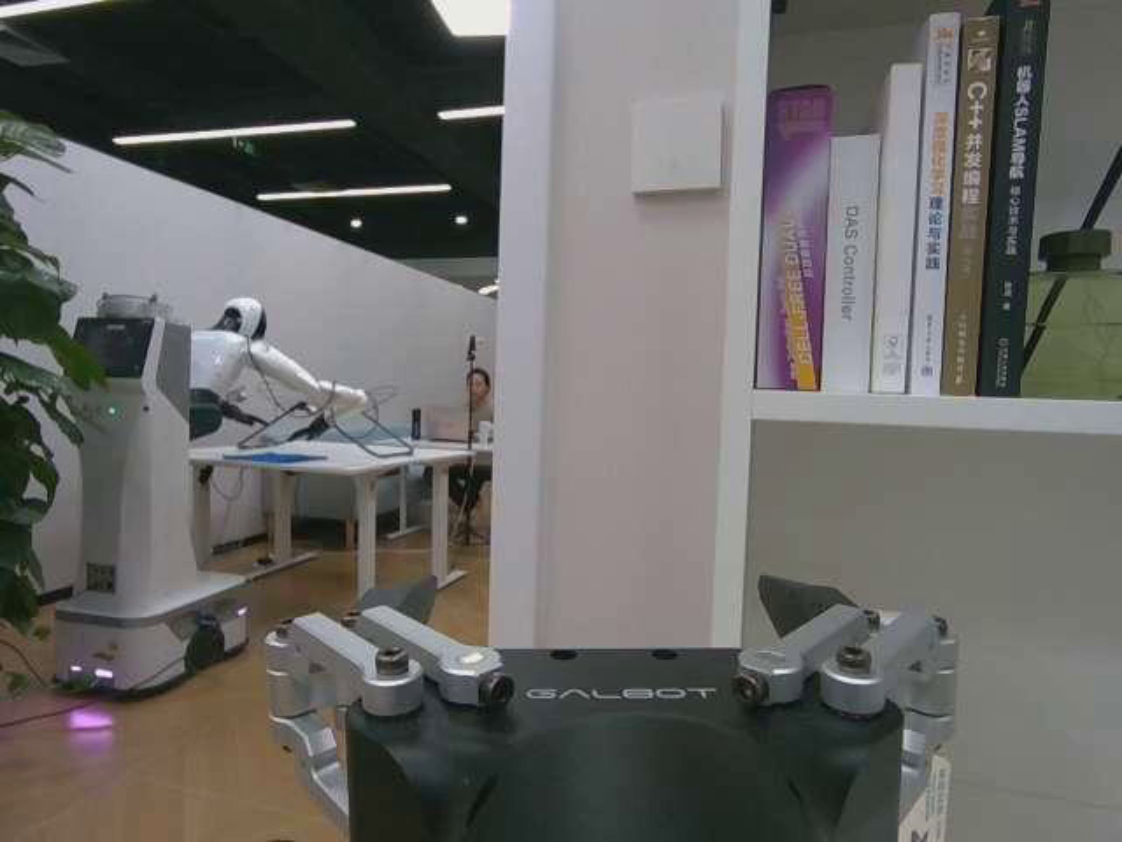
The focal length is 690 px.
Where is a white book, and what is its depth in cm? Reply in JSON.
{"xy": [854, 156], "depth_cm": 45.2}
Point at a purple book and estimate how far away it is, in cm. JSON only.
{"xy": [796, 144], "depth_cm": 46.2}
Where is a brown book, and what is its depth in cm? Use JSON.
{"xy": [979, 30], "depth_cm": 42.3}
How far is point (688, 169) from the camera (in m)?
0.663
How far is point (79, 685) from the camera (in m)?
2.283
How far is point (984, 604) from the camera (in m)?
0.600
